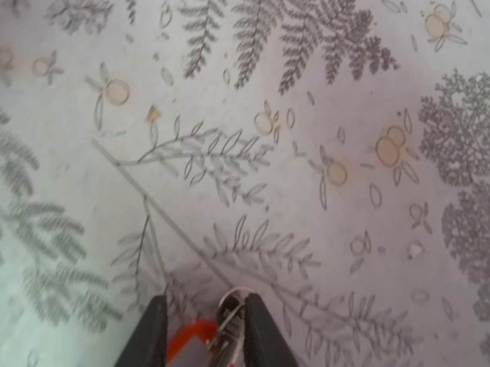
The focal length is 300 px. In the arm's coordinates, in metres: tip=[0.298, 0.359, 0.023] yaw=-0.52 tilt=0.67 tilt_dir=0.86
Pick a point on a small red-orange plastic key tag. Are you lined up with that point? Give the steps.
Small red-orange plastic key tag: at (190, 333)
Spot straight below the gripper: (198, 304)
Gap right in the image ≈ -0.002 m
Gap up in the image ≈ -0.008 m
Image right, in the arm's axes = (cos(yaw), sin(yaw)) = (cos(-0.52), sin(-0.52)) = (0.868, -0.497)
Image up, in the arm's axes = (-sin(yaw), cos(yaw)) = (0.497, 0.868)
Move = gap right × image right + gap up × image up = -0.002 × (0.868, -0.497) + (-0.008) × (0.497, 0.868) = (-0.006, -0.006) m
Target = tip + move = (0.298, 0.359) + (-0.006, -0.006) = (0.292, 0.353) m
Length of the move = √((-0.006)² + (-0.006)²) = 0.008 m
Lined up (within 0.02 m)? 0.008 < 0.02, so yes
